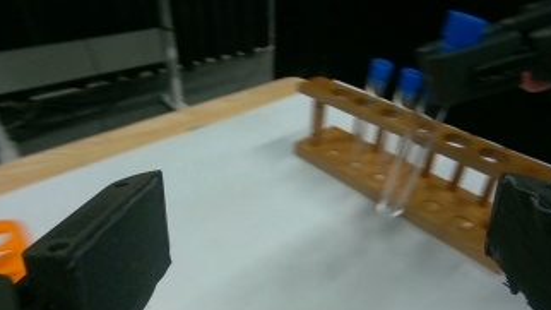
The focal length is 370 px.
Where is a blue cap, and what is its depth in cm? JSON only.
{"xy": [464, 26], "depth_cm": 16.9}
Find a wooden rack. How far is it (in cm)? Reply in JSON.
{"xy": [450, 209], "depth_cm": 33.8}
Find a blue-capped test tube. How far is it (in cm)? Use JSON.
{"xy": [382, 65], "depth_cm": 32.1}
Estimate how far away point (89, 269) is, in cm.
6.4
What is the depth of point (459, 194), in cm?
35.6
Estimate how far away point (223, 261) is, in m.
0.296
